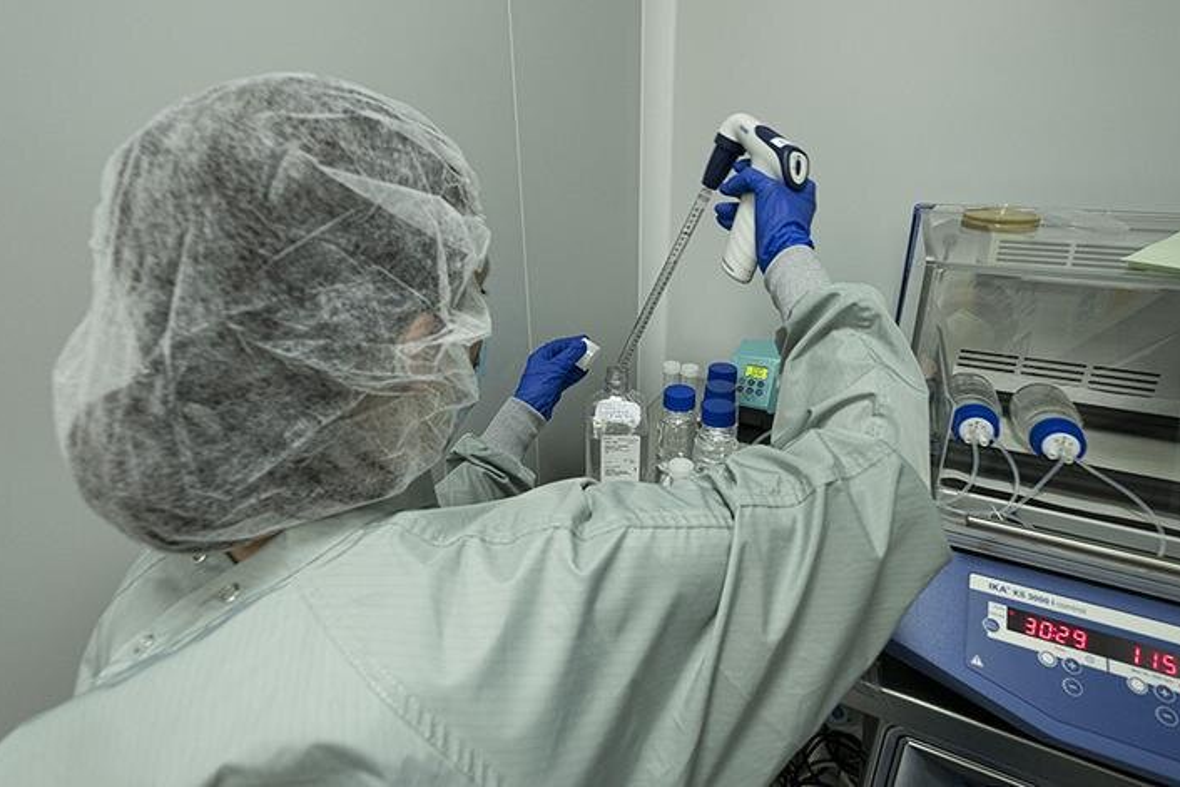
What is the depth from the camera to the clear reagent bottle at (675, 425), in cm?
128.4
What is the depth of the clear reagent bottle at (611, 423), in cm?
117.4
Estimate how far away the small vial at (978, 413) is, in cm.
88.7
